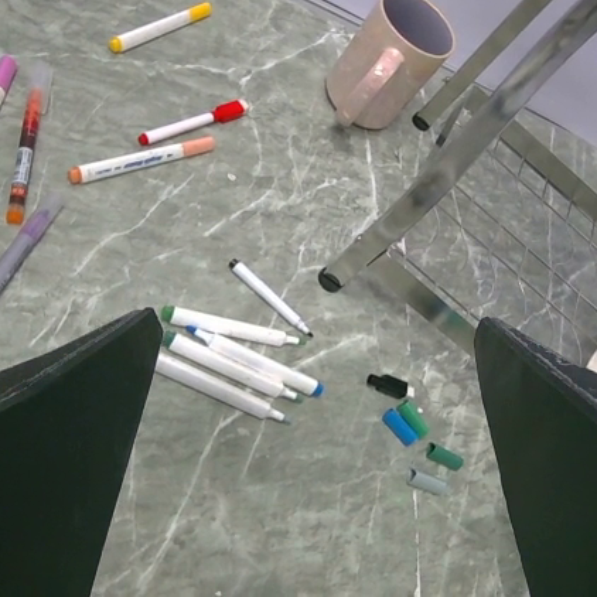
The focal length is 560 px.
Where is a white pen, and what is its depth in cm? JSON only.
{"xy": [241, 270], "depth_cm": 43.7}
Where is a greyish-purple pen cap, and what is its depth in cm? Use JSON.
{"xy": [4, 72], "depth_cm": 41.4}
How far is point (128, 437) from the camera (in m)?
0.13
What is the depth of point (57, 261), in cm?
37.9
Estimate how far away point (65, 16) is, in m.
0.47
